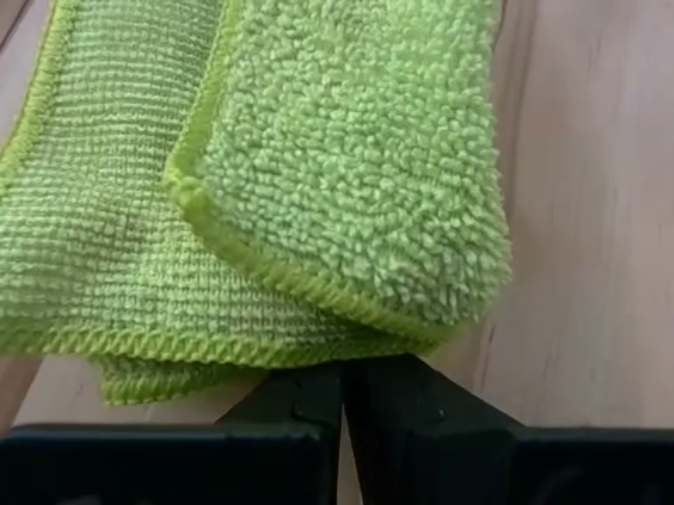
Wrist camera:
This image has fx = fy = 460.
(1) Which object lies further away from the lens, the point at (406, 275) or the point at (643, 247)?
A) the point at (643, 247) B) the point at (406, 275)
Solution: A
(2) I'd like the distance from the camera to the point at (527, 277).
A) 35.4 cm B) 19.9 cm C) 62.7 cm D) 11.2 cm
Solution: D
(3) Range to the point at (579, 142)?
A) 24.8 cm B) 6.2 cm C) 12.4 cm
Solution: C
